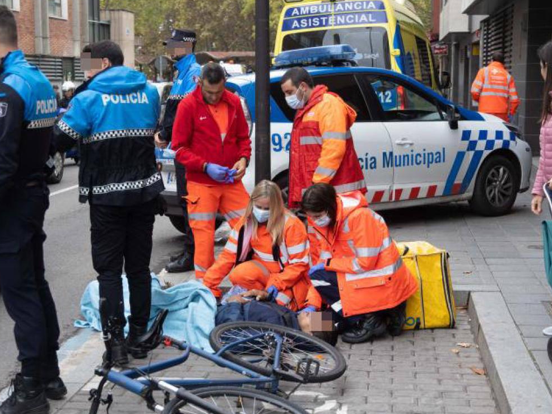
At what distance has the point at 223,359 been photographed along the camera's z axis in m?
4.67

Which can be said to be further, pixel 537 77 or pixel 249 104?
pixel 537 77

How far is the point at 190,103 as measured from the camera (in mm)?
6622

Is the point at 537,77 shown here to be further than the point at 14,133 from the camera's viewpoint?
Yes

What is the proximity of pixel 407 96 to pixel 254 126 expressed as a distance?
6.92 ft

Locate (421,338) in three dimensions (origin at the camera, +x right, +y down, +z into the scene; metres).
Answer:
(0.97, 0.87, 5.86)

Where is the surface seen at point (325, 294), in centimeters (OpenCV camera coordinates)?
(32, 58, 578)

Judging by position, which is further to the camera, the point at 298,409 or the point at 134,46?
the point at 134,46

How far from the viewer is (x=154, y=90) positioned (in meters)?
5.31

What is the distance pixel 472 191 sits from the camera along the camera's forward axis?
32.9 ft

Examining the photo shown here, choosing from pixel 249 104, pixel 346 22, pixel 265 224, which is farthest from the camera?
pixel 346 22

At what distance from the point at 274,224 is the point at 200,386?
2162 millimetres

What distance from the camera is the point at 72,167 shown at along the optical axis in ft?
61.5

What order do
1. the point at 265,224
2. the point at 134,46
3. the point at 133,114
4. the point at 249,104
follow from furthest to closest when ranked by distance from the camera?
the point at 134,46, the point at 249,104, the point at 265,224, the point at 133,114

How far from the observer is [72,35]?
127 ft

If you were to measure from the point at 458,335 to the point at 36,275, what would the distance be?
283 centimetres

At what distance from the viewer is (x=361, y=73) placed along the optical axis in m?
9.29

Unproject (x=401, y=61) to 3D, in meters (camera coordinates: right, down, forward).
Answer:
(1.88, -2.18, 13.21)

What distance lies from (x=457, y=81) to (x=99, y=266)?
43775 millimetres

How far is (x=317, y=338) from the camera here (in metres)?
5.26

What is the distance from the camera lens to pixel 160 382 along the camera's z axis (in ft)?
12.9

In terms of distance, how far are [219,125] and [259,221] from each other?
0.98 metres

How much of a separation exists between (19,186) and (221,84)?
8.18 ft
